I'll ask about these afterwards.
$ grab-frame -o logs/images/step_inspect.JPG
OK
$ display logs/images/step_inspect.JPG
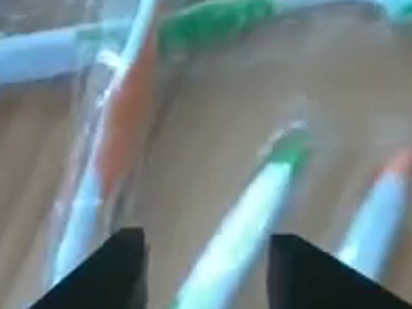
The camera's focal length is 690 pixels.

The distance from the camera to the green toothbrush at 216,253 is 21 cm.
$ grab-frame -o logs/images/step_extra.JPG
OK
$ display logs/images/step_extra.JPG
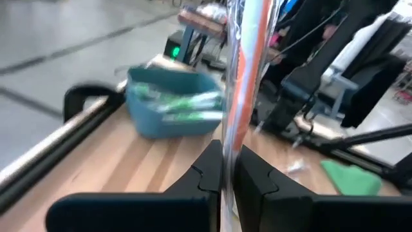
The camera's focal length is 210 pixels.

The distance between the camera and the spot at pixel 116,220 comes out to 4 cm.
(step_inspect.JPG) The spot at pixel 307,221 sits 22 cm from the camera.
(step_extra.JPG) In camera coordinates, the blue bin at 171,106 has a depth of 42 cm.
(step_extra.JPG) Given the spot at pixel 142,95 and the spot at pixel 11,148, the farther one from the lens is the spot at pixel 11,148.
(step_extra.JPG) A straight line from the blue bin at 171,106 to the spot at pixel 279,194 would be 37 cm long.
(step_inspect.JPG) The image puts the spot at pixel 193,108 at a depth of 21 cm.
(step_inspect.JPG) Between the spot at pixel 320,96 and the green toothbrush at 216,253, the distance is 6 cm.
